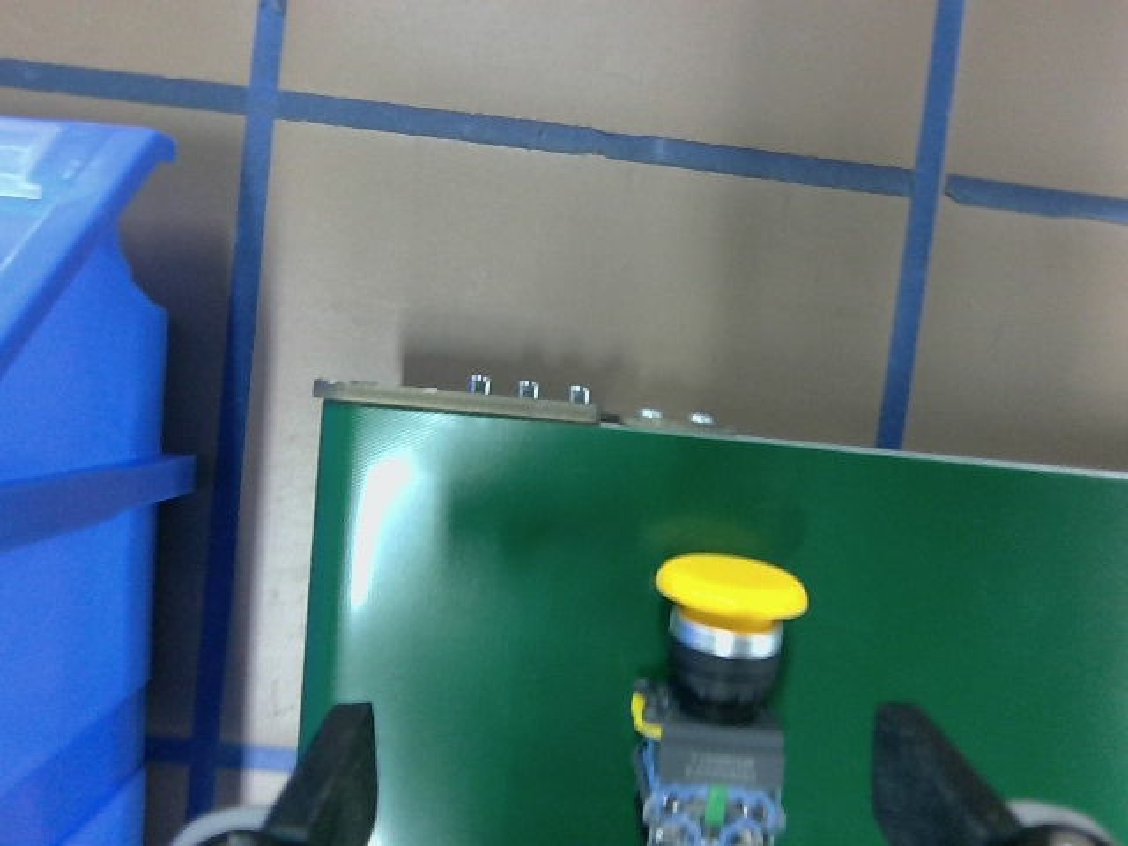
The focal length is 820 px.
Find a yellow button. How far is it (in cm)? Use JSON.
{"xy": [723, 591], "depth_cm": 22.8}
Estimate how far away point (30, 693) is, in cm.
22.3
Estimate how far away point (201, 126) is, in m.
0.290
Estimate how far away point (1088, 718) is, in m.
0.243
